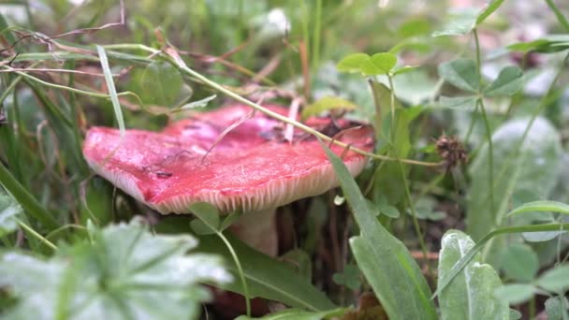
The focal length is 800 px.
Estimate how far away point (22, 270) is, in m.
0.155
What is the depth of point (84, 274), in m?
0.156
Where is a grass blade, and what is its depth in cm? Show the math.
Position in the image: (111, 89)
Edge pixels: (99, 46), (124, 135)
Apparent size = √((124 − 99)² + (135 − 46)²) = 92 px
Physical size ≈ 2.3 cm
Distance from the camera = focal length × physical size / apparent size = 800 × 2.3 / 92 = 20.0 cm
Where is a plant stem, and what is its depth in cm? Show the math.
Position in the image: (288, 120)
Edge pixels: (165, 56), (440, 165)
Apparent size = √((440 − 165)² + (165 − 56)²) = 296 px
Physical size ≈ 8.1 cm
Distance from the camera = focal length × physical size / apparent size = 800 × 8.1 / 296 = 21.9 cm
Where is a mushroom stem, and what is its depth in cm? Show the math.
Position in the image: (258, 230)
Edge pixels: (240, 216), (278, 247)
Apparent size = √((278 − 240)² + (247 − 216)²) = 49 px
Physical size ≈ 1.5 cm
Distance from the camera = focal length × physical size / apparent size = 800 × 1.5 / 49 = 24.5 cm
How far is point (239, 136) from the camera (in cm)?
25.1
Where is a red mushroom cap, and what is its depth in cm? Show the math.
Position in the image: (224, 167)
Edge pixels: (89, 164), (364, 161)
Apparent size = √((364 − 89)² + (164 − 161)²) = 275 px
Physical size ≈ 7.4 cm
Distance from the camera = focal length × physical size / apparent size = 800 × 7.4 / 275 = 21.5 cm
